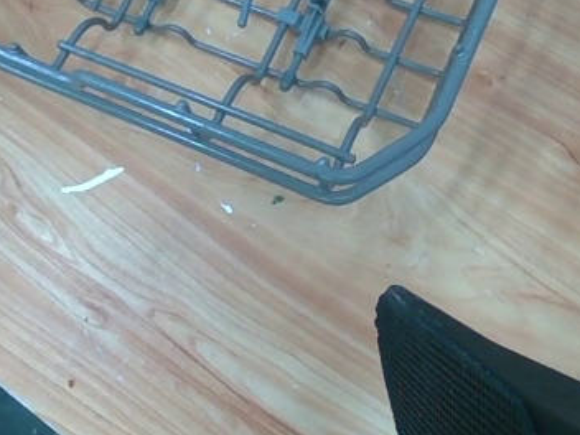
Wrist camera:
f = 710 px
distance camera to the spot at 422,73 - 36.1 cm
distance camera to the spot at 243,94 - 36.4 cm
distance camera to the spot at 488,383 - 9.7 cm
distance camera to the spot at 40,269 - 35.0 cm
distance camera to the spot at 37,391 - 33.8 cm
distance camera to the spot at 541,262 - 34.2 cm
